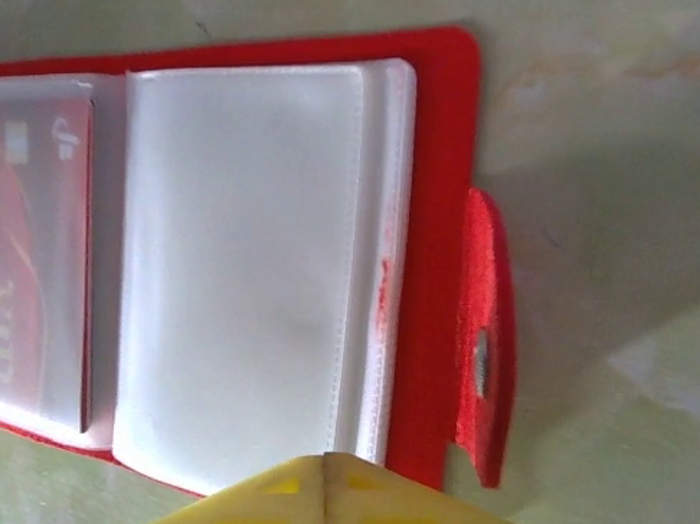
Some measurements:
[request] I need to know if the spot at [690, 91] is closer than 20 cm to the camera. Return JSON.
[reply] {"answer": true}
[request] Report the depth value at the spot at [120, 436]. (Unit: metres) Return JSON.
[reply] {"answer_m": 0.139}
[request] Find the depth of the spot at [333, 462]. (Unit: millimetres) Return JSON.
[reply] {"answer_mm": 86}
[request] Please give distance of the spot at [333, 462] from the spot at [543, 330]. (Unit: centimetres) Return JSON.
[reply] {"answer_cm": 4.7}
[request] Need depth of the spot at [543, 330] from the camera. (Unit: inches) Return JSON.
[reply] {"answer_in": 4.2}
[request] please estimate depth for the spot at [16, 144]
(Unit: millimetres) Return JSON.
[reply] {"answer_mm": 146}
